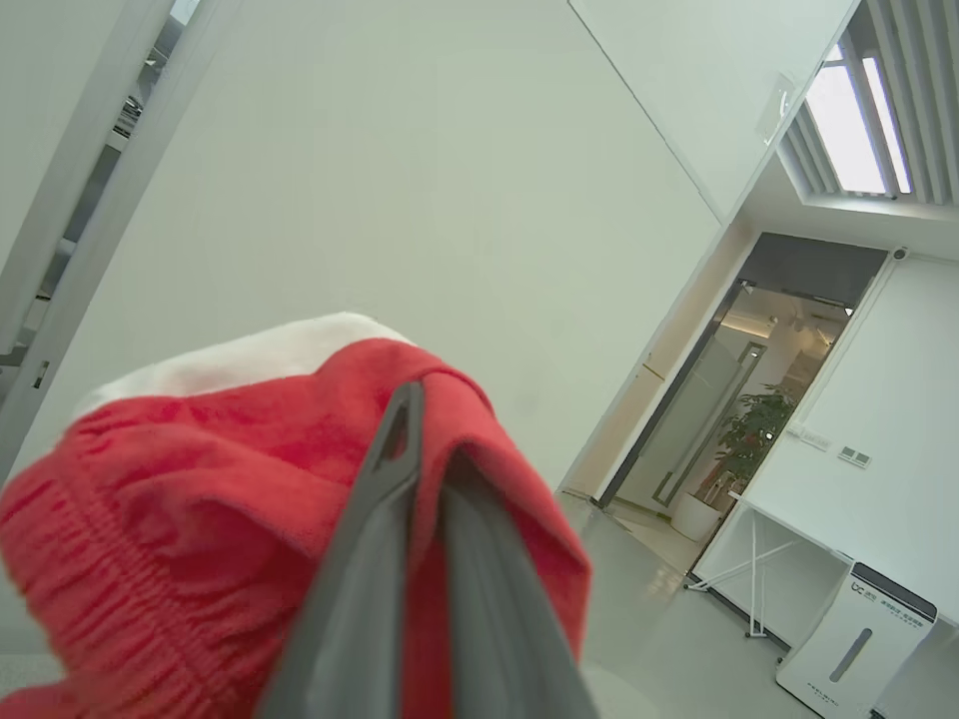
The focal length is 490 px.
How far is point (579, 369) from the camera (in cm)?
91.4
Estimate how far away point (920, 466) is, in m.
2.319
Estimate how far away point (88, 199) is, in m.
0.496
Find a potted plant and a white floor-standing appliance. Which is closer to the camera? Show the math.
Potted plant: pixel (753, 427), depth ≈ 387.1 cm
White floor-standing appliance: pixel (837, 670), depth ≈ 198.8 cm
Depths: 198.8 < 387.1
Closer to the camera: white floor-standing appliance
